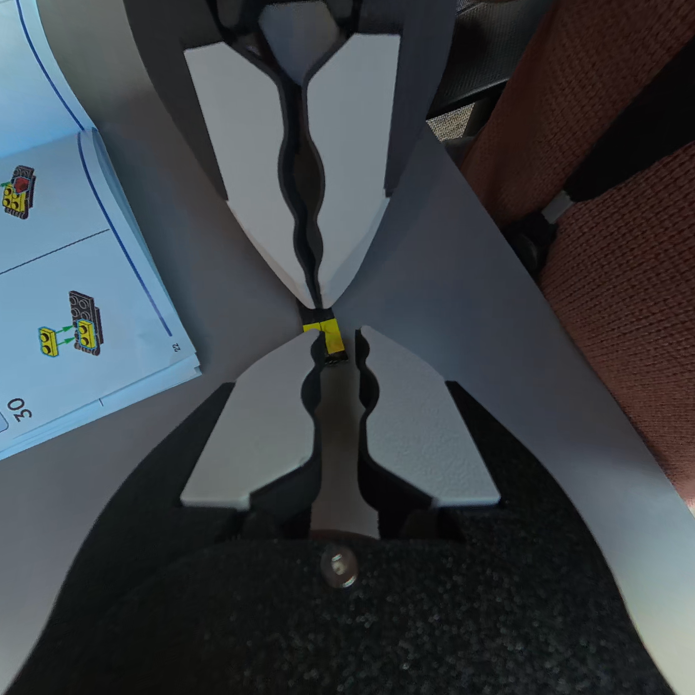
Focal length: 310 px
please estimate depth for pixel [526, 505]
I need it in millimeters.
62 millimeters
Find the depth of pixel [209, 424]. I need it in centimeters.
7.8 centimeters
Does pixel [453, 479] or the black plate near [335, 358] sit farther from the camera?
The black plate near [335, 358]
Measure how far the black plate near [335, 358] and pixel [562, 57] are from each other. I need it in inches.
6.7 inches
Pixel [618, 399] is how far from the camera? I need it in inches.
6.7 inches
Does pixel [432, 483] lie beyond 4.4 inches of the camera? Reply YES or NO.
NO
